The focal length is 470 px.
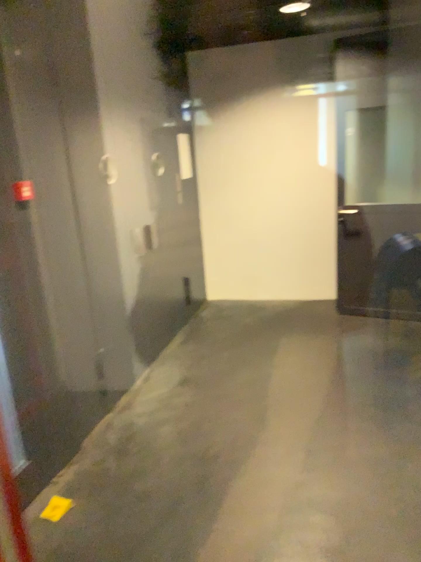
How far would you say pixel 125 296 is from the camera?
11.3 ft

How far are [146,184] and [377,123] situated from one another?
218cm

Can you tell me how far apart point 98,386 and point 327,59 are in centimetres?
347

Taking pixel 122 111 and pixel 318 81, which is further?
pixel 318 81

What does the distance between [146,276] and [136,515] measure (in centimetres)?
203

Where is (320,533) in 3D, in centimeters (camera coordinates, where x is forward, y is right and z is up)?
(199, 47, -109)

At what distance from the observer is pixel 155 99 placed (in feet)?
13.8

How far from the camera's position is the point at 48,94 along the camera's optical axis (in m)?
2.60

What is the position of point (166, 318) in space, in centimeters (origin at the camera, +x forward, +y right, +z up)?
(425, -39, -39)

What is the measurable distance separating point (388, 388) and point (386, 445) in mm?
596

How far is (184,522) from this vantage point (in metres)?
2.12

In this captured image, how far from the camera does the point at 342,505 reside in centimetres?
216

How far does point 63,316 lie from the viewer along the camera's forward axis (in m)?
2.73

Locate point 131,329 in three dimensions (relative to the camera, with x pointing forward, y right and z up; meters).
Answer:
(3.55, -0.59, -0.41)

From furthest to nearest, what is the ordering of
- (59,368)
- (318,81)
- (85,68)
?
(318,81), (85,68), (59,368)

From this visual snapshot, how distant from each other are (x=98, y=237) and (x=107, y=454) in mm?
1354

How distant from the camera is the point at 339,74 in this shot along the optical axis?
13.0ft

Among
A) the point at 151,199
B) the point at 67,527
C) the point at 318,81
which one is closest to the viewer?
the point at 67,527

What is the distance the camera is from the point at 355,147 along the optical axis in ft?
14.5

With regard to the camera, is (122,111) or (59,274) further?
(122,111)

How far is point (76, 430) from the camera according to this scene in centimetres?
281

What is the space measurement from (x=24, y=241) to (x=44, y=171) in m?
0.46

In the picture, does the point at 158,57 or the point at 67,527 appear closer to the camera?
the point at 67,527
